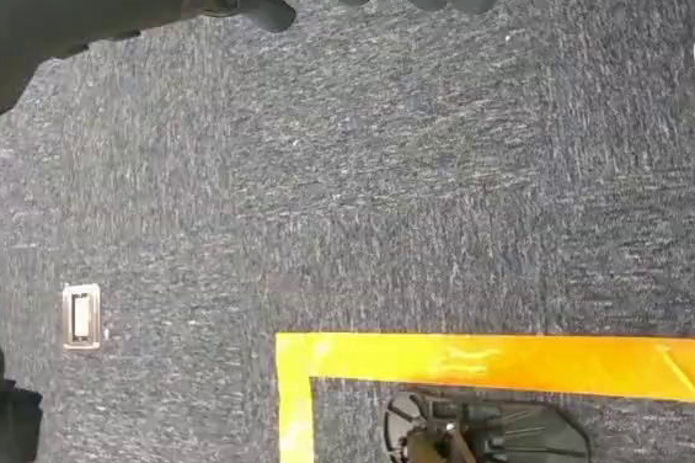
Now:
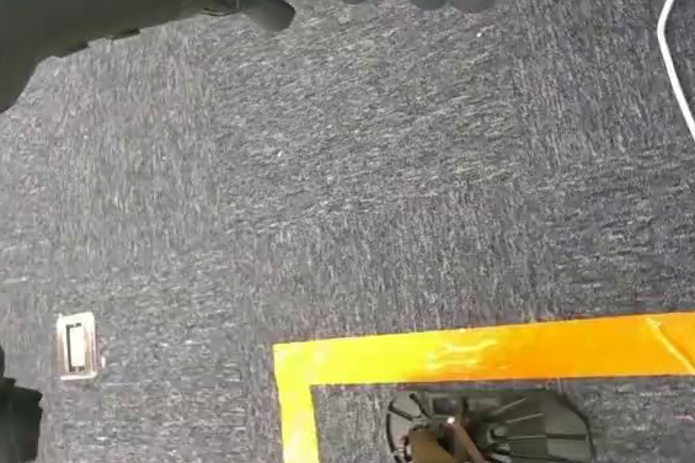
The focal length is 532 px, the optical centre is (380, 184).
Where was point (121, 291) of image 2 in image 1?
[127, 265]
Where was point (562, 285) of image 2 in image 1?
[573, 300]
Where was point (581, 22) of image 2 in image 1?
[614, 33]
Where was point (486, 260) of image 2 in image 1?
[497, 268]
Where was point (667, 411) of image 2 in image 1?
[670, 437]
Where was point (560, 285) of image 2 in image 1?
[570, 300]
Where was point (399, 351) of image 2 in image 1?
[402, 351]
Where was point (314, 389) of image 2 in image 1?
[313, 381]
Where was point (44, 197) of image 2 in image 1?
[57, 166]
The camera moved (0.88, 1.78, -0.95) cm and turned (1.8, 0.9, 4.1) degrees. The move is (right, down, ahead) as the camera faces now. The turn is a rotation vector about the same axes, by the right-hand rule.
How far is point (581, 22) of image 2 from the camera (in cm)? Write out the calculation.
In image 1: (614, 33)
Lens distortion: small
Corrected for the turn = (614, 33) rotated by (-1.8, -0.9, -4.1) degrees = (592, 36)
Parallax in y = 36 − 22 = 14 px
Pixels from centre = 36 − 184 = -148 px
Depth = (focal length × move down − pixels from centre × move ahead) ÷ parallax = (532 × 1.78 − (-148) × (-0.95)) ÷ 14 = (946.96 − 140.6) ÷ 14 = 806.36 ÷ 14 = 57.6 cm
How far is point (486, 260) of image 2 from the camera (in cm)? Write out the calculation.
In image 1: (497, 268)
Lens distortion: small
Corrected for the turn = (497, 268) rotated by (-1.8, -0.9, -4.1) degrees = (495, 277)
Parallax in y = 277 − 260 = 17 px
Pixels from centre = 277 − 184 = 93 px
Depth = (focal length × move down − pixels from centre × move ahead) ÷ parallax = (532 × 1.78 − 93 × (-0.95)) ÷ 17 = (946.96 − (-88.35)) ÷ 17 = 1035.31 ÷ 17 = 60.9 cm
